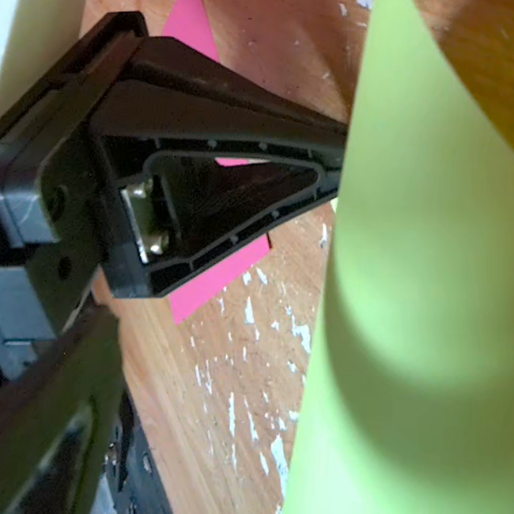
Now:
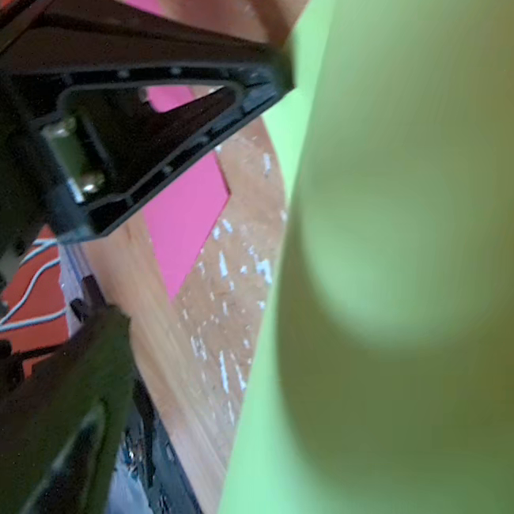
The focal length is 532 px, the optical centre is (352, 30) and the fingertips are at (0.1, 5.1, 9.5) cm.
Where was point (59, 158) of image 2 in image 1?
[133, 218]
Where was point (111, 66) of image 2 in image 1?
[200, 135]
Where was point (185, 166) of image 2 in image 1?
[252, 237]
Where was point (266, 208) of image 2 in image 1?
[314, 276]
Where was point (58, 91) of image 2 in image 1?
[145, 154]
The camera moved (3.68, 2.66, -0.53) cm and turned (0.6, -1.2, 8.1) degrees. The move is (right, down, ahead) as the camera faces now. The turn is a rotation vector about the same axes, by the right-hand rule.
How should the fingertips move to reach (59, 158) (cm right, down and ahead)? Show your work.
Same point in image 1: (133, 218)
Lens distortion: small
Corrected for the turn = (133, 218) rotated by (-0.6, 1.2, -8.1) degrees = (174, 251)
Shift in x = 174 - 59 = 115 px
Pixels from centre = 174 - 352 = -178 px
Depth = (focal length * move right - pixels from centre * move ahead) / shift = (532 * 3.68 - (-178) * (-0.53)) / 115 = (1957.76 - 94.34) / 115 = 1863.42 / 115 = 16.2 cm
Right of the camera ~ -8.9 cm
Down from the camera ~ 3.7 cm
From the fingertips = (right, down, depth) - fingertips = (-8.9, 3.7, 16.2) - (0.1, 5.1, 9.5) = (-9.0, -1.4, 6.7) cm
Between the fingers? no
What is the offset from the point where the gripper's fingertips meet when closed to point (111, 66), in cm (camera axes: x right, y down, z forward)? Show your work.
Same point in image 1: (200, 135)
Lens distortion: small
Corrected for the turn = (200, 135) rotated by (-0.6, 1.2, -8.1) degrees = (228, 160)
Shift in x = 228 - 111 = 117 px
Pixels from centre = 228 - 352 = -124 px
Depth = (focal length * move right - pixels from centre * move ahead) / shift = (532 * 3.68 - (-124) * (-0.53)) / 117 = (1957.76 - 65.72) / 117 = 1892.04 / 117 = 16.2 cm
Right of the camera = (x - centre x) * depth / focal length = (111 - 352) * 16.2 / 532 = -7.3 cm
Down from the camera = (y - centre y) * depth / focal length = (66 - 30) * 16.2 / 532 = 1.1 cm
From the fingertips = (right, down, depth) - fingertips = (-7.3, 1.1, 16.2) - (0.1, 5.1, 9.5) = (-7.4, -4.0, 6.7) cm
Between the fingers? no
